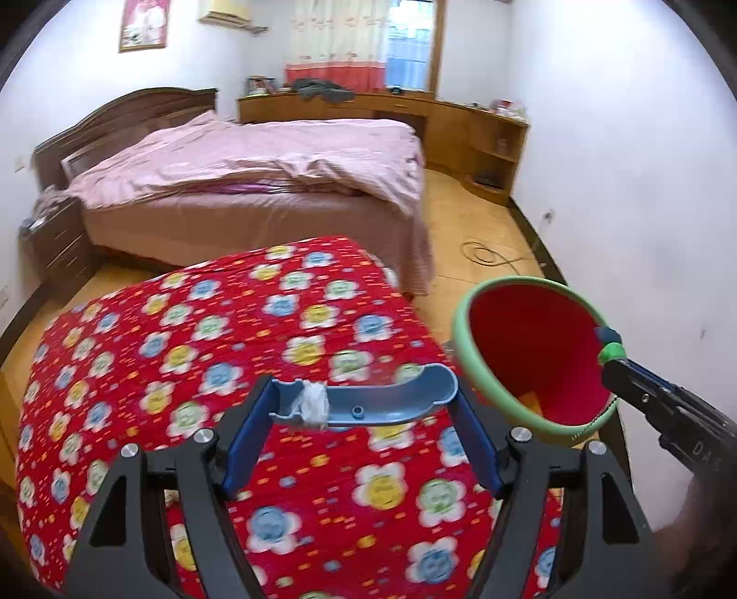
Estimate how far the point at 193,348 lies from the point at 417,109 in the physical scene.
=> 314.1 cm.
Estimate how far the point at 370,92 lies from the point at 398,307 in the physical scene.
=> 331.5 cm.
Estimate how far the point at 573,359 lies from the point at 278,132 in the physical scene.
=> 197.2 cm.
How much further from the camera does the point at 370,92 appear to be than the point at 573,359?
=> 223.4 cm.
